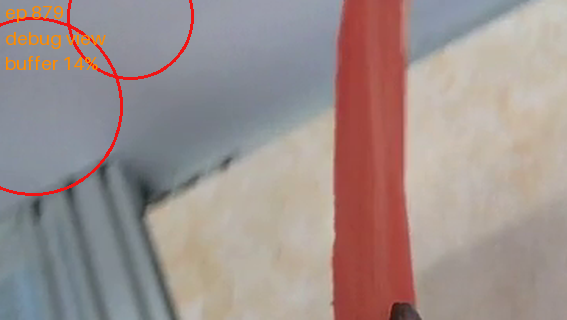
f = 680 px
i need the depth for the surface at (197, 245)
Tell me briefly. From the lens, the surface at (197, 245) is about 50.9 centimeters away.
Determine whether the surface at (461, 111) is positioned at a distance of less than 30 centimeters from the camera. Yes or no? no
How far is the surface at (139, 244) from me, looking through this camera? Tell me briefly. The depth of the surface at (139, 244) is 52.7 centimeters.
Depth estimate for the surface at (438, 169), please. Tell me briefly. The z-distance from the camera to the surface at (438, 169) is 47.0 centimeters.
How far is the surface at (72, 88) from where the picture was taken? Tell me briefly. The surface at (72, 88) sits 52.8 centimeters from the camera.
